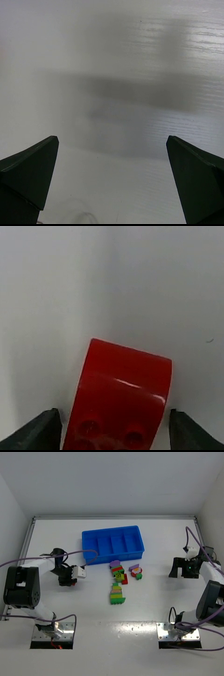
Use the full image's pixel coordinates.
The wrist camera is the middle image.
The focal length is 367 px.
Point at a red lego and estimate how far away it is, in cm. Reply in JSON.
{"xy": [120, 384], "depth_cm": 12.4}
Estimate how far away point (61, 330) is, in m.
0.133
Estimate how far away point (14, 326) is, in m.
0.133
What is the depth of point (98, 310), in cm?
13.0
